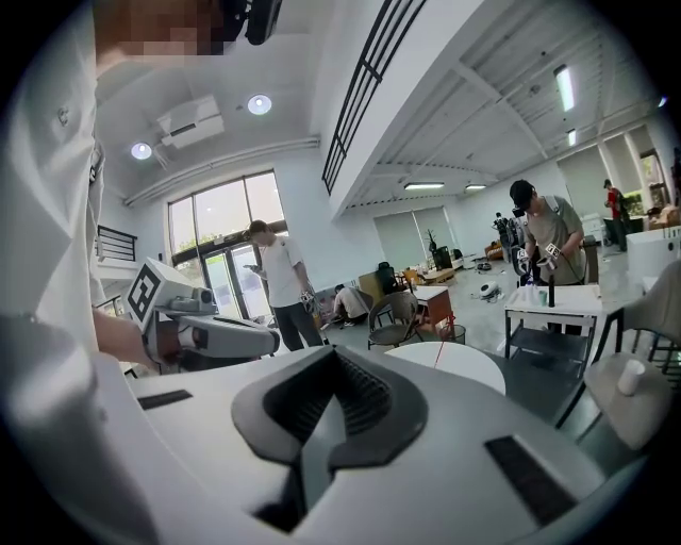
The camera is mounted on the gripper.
I want to know how far point (296, 127) is from the camera.
3.34 metres
Depth to point (253, 130), please.
3.03 metres
Compute the norm of the vector from point (296, 127) to point (407, 334).
5.06 metres
Estimate the distance between the camera and point (461, 263).
4.81 metres
checking depth order, point (407, 334) or point (299, 330) nearer the camera?
point (407, 334)
Let me know the depth of point (359, 225).
4.50 metres
What distance separates point (370, 137) from the camera?
1.67 metres
